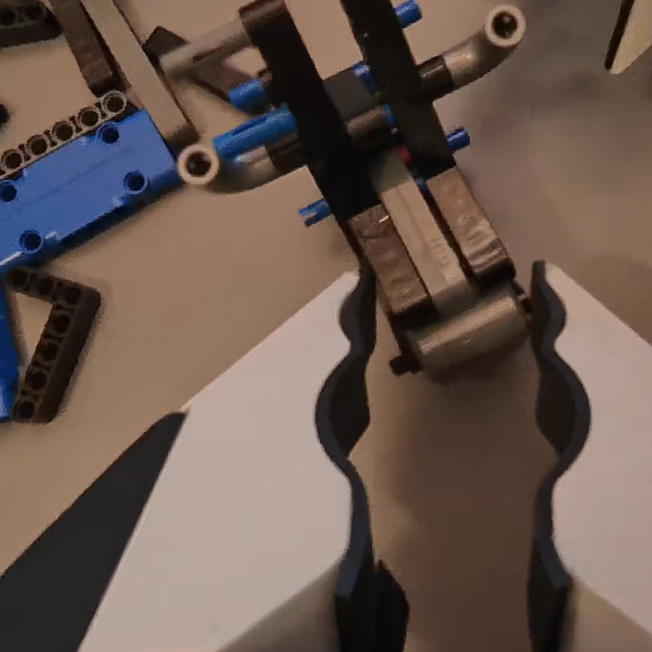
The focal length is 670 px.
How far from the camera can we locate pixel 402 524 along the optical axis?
170 millimetres

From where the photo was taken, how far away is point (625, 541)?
0.224 feet

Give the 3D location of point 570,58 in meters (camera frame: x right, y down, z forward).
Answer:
(0.070, -0.074, 0.179)

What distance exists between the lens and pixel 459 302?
13.2 centimetres

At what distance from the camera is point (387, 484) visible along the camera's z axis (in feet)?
0.566

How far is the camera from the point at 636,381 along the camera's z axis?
0.299 ft

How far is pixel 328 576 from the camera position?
0.232 ft

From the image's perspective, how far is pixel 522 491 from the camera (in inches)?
6.44

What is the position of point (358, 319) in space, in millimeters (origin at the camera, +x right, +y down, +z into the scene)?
(7, 0, 119)

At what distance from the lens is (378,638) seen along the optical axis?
0.545ft

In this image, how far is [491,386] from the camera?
0.170 meters

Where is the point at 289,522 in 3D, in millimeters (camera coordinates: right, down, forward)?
(-3, 23, 78)
